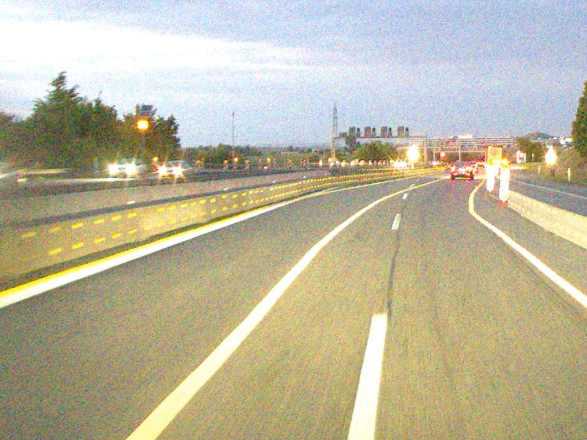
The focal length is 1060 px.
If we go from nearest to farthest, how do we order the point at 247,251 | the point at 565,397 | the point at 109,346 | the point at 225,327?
the point at 565,397, the point at 109,346, the point at 225,327, the point at 247,251

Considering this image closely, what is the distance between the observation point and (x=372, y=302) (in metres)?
11.4

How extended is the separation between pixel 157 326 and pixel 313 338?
1.53 metres

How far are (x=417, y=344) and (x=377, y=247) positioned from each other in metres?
9.60

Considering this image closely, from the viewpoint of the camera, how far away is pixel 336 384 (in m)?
7.36

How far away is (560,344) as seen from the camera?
344 inches

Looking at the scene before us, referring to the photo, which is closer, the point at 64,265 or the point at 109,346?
the point at 109,346

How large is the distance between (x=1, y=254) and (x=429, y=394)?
24.8 ft

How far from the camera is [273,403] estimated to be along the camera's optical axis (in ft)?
22.1

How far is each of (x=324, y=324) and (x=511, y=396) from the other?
3323 mm

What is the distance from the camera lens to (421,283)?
1315 cm

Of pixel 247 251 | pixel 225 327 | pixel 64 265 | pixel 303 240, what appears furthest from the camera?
pixel 303 240

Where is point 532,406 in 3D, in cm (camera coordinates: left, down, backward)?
(-149, 111, -661)

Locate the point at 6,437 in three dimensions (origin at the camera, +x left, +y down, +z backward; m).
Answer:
(1.54, 1.11, -6.08)

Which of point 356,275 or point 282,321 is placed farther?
point 356,275

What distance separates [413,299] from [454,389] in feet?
15.1

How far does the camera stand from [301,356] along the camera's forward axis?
27.6 feet

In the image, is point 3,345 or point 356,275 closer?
point 3,345

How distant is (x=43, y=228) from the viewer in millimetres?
14185

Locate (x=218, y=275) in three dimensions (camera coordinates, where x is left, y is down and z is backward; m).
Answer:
(0.96, 0.68, -14.03)

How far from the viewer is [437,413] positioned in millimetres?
6627

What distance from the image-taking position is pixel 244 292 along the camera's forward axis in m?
12.2

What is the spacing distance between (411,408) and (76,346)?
3.40 metres
